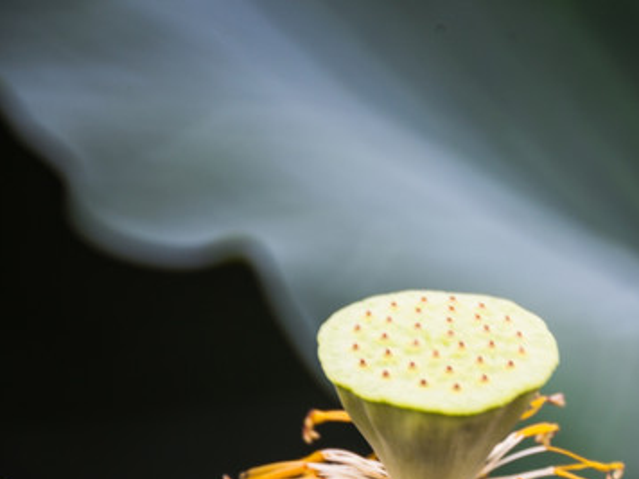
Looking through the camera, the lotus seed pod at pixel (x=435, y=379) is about 278 mm away.
